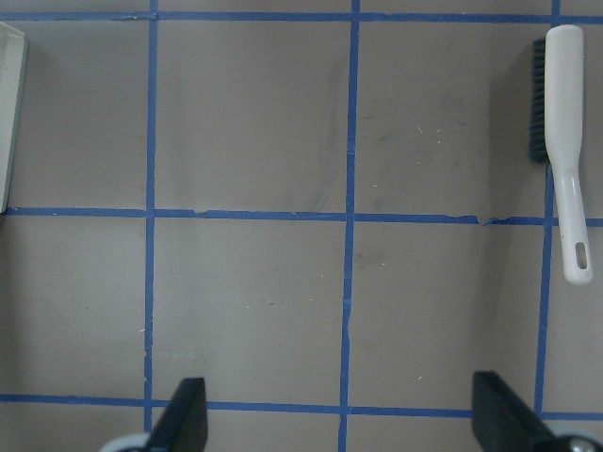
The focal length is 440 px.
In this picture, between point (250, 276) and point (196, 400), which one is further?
point (250, 276)

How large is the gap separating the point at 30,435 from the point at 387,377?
0.456 m

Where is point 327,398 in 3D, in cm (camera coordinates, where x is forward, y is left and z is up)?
(53.6, -3.0, -21.0)

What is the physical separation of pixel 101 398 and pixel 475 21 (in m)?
0.644

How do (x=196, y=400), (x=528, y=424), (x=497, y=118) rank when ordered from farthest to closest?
(x=497, y=118), (x=196, y=400), (x=528, y=424)

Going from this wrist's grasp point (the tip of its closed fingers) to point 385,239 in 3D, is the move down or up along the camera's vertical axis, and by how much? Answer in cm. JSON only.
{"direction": "up", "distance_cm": 4.3}

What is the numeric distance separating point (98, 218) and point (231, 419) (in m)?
0.296

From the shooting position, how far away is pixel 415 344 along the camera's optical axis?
0.530m

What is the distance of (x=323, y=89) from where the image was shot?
0.519m

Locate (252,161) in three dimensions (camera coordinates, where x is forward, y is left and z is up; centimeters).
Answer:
(52.6, 6.1, 7.9)

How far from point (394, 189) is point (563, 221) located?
0.180 m

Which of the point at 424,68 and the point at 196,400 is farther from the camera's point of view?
the point at 424,68

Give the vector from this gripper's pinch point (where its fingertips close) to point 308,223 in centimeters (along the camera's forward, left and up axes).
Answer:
(36.7, 0.5, 6.2)

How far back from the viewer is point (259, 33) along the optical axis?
20.42 inches

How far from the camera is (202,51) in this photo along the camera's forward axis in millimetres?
522

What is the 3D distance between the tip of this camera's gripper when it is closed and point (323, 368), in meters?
0.391

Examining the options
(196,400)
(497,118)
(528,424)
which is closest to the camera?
(528,424)

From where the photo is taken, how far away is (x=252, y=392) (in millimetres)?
538

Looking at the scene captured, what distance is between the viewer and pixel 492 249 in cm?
52.2

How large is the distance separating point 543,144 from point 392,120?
176mm

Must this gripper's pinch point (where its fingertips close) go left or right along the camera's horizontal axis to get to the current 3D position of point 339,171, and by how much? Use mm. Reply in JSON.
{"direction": "right", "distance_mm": 32}

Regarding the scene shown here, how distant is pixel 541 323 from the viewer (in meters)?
0.524

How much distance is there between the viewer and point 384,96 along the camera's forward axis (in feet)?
1.698

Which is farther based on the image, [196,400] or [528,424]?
[196,400]

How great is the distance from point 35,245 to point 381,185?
0.430 m

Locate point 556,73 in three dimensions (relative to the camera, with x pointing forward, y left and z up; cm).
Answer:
(46.1, -26.8, 16.3)

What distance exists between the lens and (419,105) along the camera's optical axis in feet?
1.695
